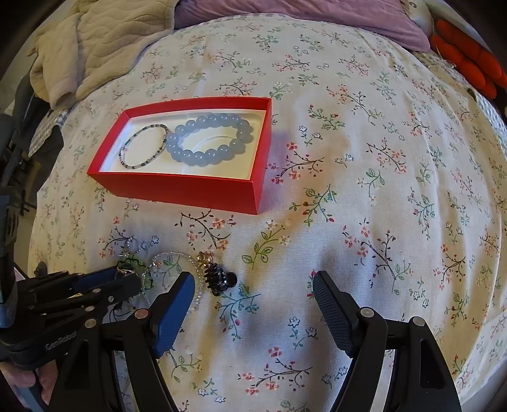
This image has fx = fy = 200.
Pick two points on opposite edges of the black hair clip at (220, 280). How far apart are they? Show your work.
Actual size ≈ 2.5 cm
Endpoints: (210, 264), (227, 289)
Size in pixels = √((227 - 210)² + (289 - 264)²) = 30 px
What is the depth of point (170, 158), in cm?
16.0
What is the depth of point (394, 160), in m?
0.173
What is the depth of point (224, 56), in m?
0.241
